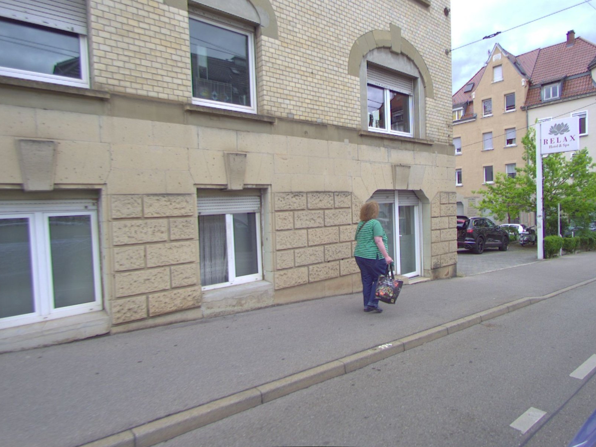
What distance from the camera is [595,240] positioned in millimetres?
17929

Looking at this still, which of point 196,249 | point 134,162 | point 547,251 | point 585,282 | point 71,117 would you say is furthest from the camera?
point 547,251

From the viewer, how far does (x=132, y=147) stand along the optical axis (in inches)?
187

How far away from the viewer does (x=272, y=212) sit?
20.0 ft

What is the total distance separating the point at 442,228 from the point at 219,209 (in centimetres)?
593

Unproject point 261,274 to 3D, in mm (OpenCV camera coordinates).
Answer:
(-615, 836, 6301)

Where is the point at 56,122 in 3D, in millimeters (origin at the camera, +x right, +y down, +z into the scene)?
(-2692, -1085, 4262)

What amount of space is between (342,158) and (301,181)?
111cm

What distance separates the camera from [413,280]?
337 inches

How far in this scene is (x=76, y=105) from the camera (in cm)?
440

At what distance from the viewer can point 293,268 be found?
630cm

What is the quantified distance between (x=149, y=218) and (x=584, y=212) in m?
20.5

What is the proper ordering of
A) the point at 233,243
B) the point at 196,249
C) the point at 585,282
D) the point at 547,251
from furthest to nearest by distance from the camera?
1. the point at 547,251
2. the point at 585,282
3. the point at 233,243
4. the point at 196,249

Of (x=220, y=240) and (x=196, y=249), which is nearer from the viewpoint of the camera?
(x=196, y=249)

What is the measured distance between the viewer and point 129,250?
471 cm

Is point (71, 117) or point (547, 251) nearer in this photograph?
point (71, 117)

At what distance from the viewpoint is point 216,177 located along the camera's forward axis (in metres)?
5.44

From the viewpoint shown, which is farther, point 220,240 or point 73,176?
point 220,240

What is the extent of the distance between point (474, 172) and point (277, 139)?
35921mm

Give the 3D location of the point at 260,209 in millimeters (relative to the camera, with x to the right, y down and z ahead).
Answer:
(-627, -221, 6219)

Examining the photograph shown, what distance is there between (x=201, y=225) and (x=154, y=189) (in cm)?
124

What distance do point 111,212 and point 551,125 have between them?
15.4 m

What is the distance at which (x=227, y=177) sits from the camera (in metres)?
5.54
